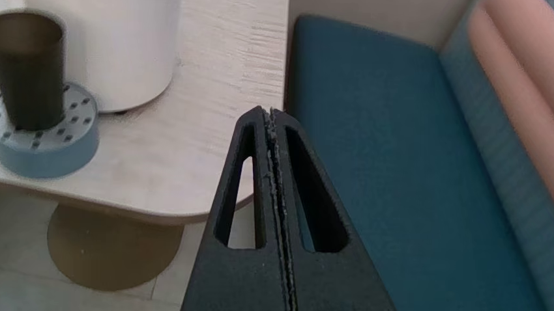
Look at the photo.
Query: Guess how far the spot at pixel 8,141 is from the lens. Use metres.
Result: 0.414 metres
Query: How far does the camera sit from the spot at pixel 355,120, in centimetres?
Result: 114.0 centimetres
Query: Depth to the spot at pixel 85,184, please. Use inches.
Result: 18.1 inches
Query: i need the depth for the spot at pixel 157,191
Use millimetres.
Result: 480 millimetres
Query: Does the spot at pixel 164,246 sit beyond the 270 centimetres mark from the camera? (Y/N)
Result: N
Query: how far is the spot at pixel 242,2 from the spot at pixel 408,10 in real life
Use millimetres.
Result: 954 millimetres
